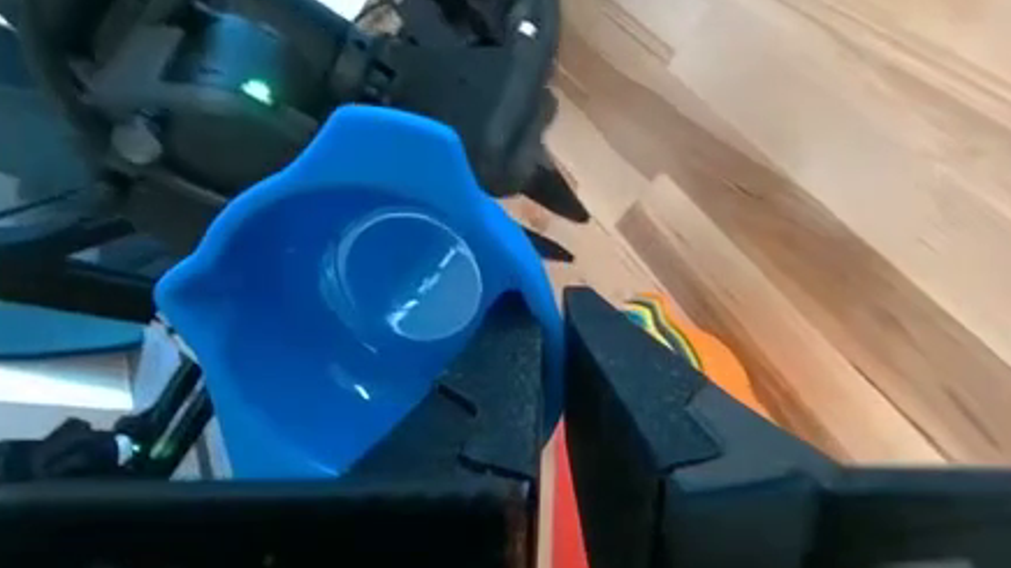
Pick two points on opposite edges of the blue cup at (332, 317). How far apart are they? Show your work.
Actual size ≈ 5.2 cm
Edges: (205, 376), (519, 232)
Apparent size = √((519 − 205)² + (376 − 232)²) = 345 px
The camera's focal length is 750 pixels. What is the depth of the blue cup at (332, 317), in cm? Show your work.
Distance from the camera = focal length × actual size ÷ apparent size = 750 × 5.2 ÷ 345 = 11.3 cm
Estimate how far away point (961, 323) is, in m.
0.305
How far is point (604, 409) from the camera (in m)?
0.074
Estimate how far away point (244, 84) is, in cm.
22.8
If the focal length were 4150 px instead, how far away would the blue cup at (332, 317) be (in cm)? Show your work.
Distance from the camera = focal length × actual size ÷ apparent size = 4150 × 5.2 ÷ 345 = 62.6 cm
